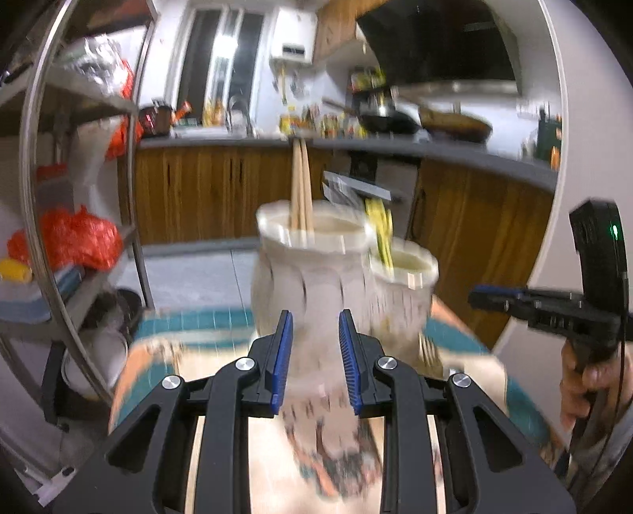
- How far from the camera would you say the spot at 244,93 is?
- The camera is 172.4 cm from the spot at 244,93.
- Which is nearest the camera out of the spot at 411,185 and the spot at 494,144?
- The spot at 411,185.
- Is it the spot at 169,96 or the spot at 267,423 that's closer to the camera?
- Going with the spot at 267,423.
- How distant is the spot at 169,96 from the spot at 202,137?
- Estimated: 87.7 cm.
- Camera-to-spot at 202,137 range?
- 121.6 cm or so.
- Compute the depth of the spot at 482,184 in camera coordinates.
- About 44.0 cm from the camera.
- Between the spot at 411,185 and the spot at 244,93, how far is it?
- The distance is about 186.1 cm.
